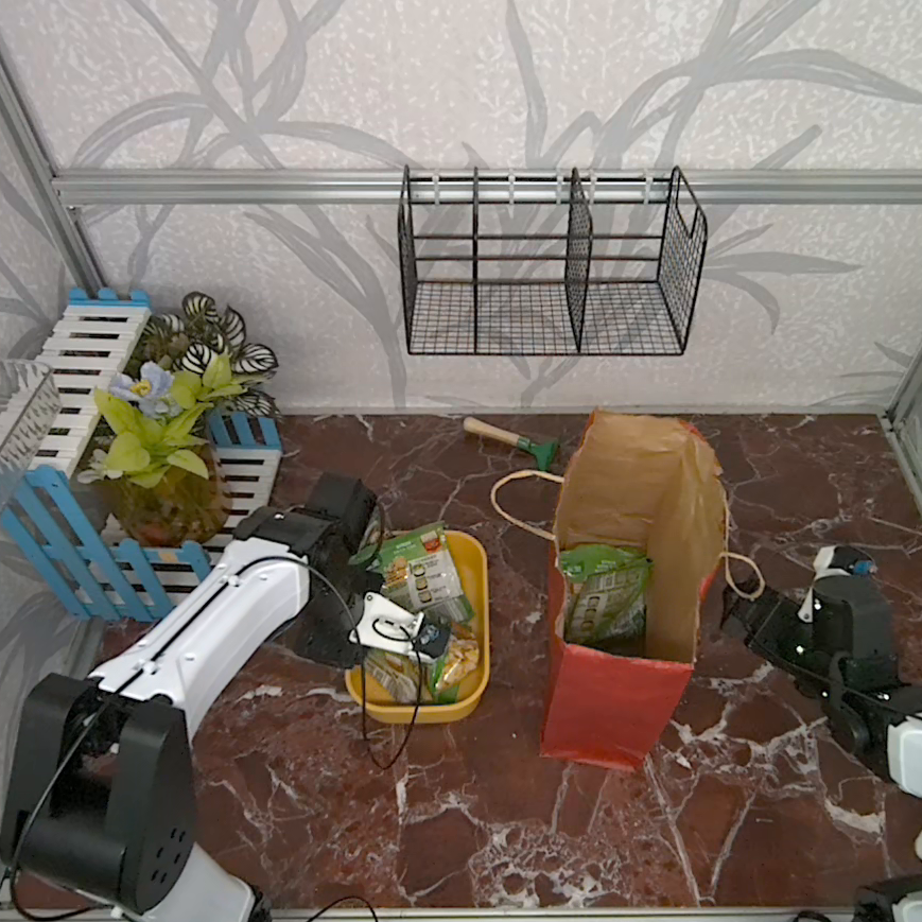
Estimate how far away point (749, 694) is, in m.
0.94
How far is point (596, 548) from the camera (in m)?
1.04
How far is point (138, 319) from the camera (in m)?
0.96
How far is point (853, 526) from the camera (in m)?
1.10
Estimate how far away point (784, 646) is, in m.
0.79
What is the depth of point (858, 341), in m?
1.19
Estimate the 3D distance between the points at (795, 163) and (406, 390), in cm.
63.8
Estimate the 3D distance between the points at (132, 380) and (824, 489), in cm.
93.8
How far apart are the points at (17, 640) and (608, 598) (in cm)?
70.9
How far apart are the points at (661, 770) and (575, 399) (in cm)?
60.0
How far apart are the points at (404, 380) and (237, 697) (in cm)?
53.9
